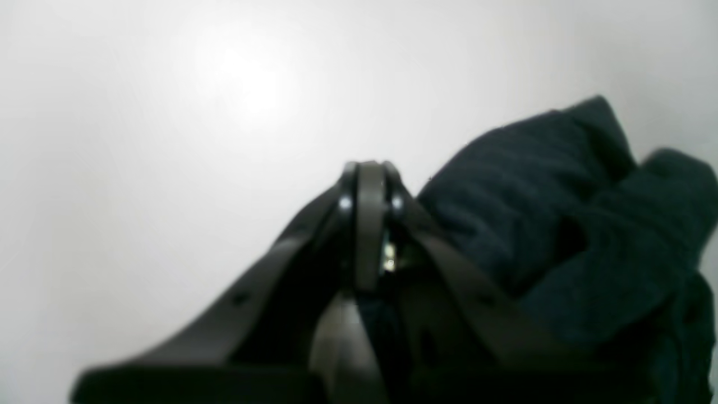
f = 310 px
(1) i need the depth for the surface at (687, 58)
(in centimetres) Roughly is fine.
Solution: 14
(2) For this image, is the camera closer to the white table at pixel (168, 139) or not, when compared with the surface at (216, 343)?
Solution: no
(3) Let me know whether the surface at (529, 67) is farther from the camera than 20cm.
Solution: no
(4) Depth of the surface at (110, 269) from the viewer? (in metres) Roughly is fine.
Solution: 0.10
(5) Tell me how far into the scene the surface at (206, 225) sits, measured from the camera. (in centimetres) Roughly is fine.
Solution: 10
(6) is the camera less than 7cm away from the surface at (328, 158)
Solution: no
